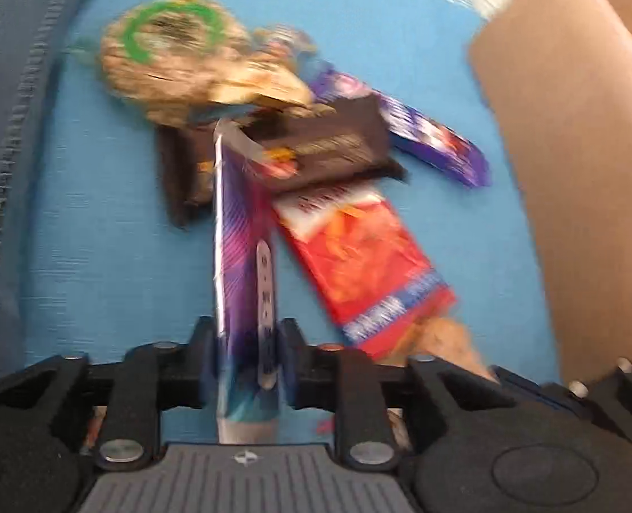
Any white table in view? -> nope
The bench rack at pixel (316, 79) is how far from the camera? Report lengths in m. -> not visible
